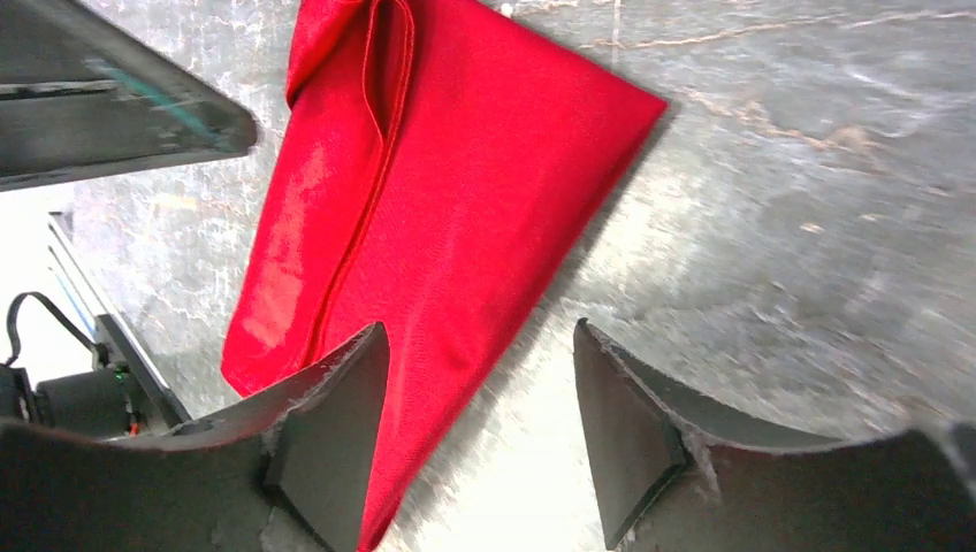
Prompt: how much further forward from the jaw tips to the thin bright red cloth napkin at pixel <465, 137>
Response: 0.080 m

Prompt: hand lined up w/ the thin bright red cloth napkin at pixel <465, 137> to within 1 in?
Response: yes

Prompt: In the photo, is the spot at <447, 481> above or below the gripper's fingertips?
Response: below

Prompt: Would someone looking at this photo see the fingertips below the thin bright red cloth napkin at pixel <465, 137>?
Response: yes

